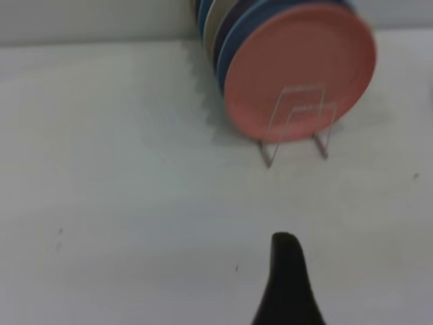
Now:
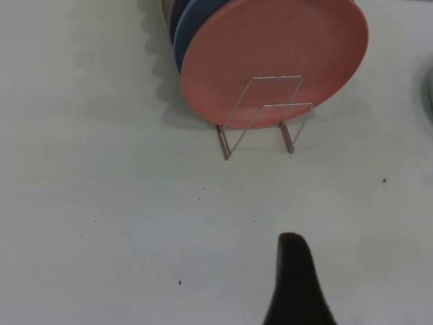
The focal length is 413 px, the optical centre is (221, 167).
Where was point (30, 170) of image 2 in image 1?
[110, 184]
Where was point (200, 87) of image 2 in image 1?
[240, 105]
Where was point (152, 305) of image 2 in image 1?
[214, 283]
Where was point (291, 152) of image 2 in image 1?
[325, 157]
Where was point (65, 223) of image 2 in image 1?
[139, 222]
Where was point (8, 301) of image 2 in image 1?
[96, 283]
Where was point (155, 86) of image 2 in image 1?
[204, 115]
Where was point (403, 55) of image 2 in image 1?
[420, 73]
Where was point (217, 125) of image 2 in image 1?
[258, 141]
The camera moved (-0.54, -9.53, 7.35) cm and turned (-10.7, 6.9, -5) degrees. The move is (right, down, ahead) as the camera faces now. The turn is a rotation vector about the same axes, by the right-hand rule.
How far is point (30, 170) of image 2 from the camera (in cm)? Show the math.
Match in image 1: (110, 184)
Lens distortion: small
Corrected for the turn = (110, 184) rotated by (10.7, -6.9, 5) degrees = (55, 93)
Parallax in y = 93 - 170 = -77 px
Pixels from centre = 93 - 167 = -74 px
Depth = (focal length × move down - pixels from centre × move ahead) / parallax = (413 × (-9.53) - (-74) × 7.35) / (-77) = (-3935.89 - (-543.9)) / (-77) = -3391.99 / (-77) = 44.1 cm
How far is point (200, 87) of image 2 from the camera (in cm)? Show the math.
Match in image 1: (240, 105)
Lens distortion: small
Corrected for the turn = (240, 105) rotated by (10.7, -6.9, 5) degrees = (199, 23)
Parallax in y = 23 - 87 = -64 px
Pixels from centre = 23 - 167 = -144 px
Depth = (focal length × move down - pixels from centre × move ahead) / parallax = (413 × (-9.53) - (-144) × 7.35) / (-64) = (-3935.89 - (-1058.4)) / (-64) = -2877.49 / (-64) = 45.0 cm
